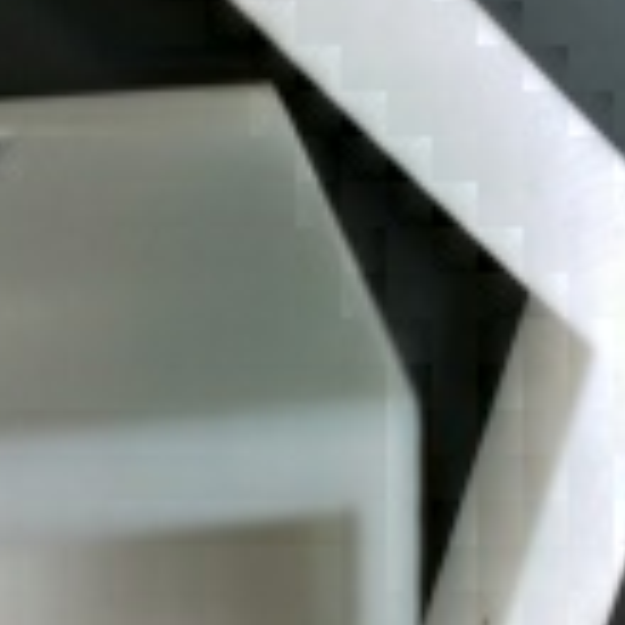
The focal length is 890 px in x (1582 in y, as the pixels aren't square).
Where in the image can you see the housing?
[2, 355]

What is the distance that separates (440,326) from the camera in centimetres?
19.9

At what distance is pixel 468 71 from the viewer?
0.162m

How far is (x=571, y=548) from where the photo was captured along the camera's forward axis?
17.8 centimetres

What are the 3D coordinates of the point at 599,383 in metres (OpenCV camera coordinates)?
(0.056, 0.008, 0.174)

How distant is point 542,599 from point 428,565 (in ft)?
0.110

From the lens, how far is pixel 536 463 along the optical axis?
0.182m

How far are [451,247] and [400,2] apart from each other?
1.88 inches

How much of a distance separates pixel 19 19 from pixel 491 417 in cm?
11.1

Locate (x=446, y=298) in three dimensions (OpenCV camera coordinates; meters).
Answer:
(0.030, -0.002, 0.198)

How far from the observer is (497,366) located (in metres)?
0.203

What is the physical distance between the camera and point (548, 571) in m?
0.178

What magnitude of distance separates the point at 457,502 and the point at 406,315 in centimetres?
2.8

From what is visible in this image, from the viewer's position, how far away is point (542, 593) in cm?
17.8

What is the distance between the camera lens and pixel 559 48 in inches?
7.76
